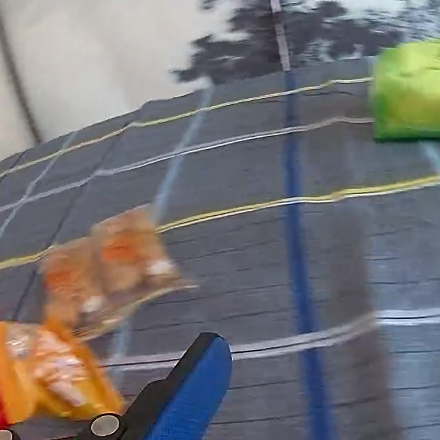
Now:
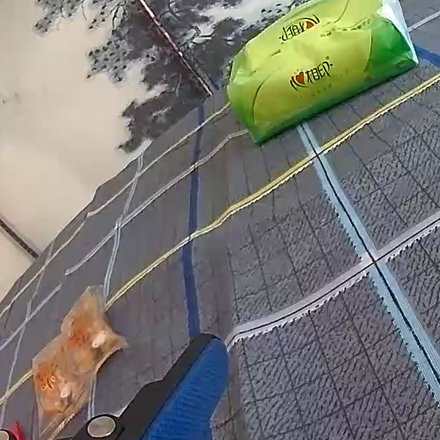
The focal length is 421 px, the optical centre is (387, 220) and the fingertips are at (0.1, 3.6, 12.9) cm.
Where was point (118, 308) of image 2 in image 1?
[179, 238]
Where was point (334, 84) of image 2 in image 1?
out of view
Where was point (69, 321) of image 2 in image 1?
[108, 229]
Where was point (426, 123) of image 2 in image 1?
out of view
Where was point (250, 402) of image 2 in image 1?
[395, 389]
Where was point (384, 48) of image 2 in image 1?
out of view
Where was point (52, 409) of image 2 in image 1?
[65, 318]
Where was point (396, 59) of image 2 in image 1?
out of view
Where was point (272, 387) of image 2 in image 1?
[419, 379]
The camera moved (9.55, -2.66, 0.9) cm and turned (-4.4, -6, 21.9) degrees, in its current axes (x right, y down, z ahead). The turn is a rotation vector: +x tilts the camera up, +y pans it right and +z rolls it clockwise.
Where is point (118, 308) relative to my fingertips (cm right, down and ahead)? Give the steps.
Match in image 1: (179, 238)
Lens distortion: too large to triangulate
Estimated depth ~ 25.5 cm
Right of the camera ~ -19.6 cm
Down from the camera ~ 6.4 cm
From the fingertips = (right, down, depth) - fingertips = (-19.6, 6.4, 25.5) - (0.1, 3.6, 12.9) = (-19.7, 2.8, 12.6) cm
Is that point where the fingertips would close? no
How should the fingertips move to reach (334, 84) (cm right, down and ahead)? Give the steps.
Match in image 1: out of view, so can't triangulate
Estimated depth ~ 27.8 cm
Right of the camera ~ -3.7 cm
Down from the camera ~ -9.4 cm
From the fingertips = (right, down, depth) - fingertips = (-3.7, -9.4, 27.8) - (0.1, 3.6, 12.9) = (-3.8, -13.0, 14.9) cm
Is that point where the fingertips would close? no
